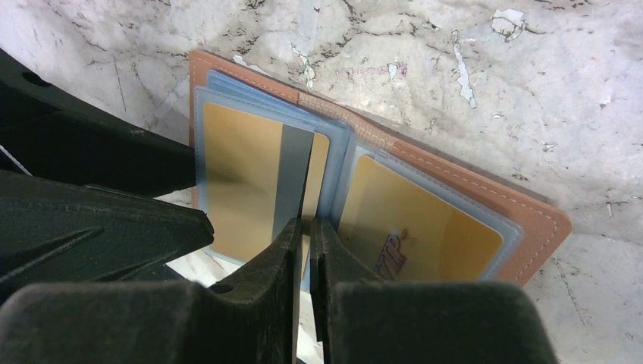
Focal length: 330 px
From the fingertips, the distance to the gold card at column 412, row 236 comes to 4.7 cm.
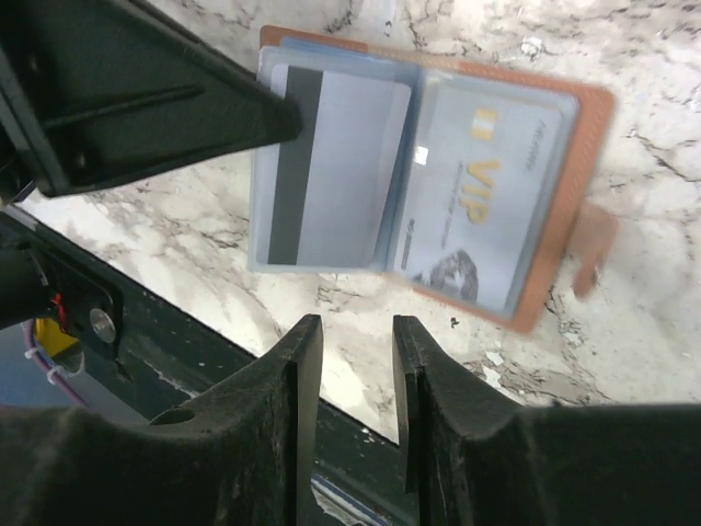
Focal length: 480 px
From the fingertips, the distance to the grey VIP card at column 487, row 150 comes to 9.1 cm.
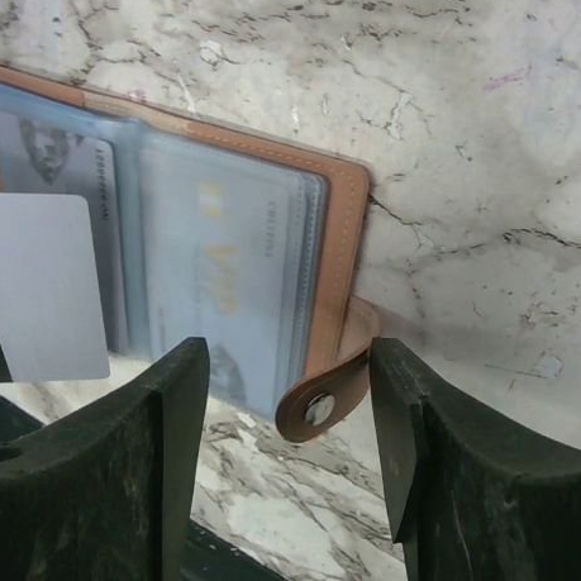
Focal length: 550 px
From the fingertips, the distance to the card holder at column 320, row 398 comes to 1.6 cm.
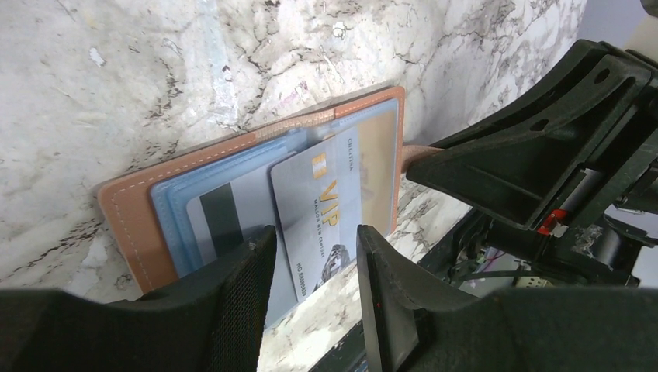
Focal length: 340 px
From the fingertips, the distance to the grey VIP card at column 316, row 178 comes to 2.7 cm.
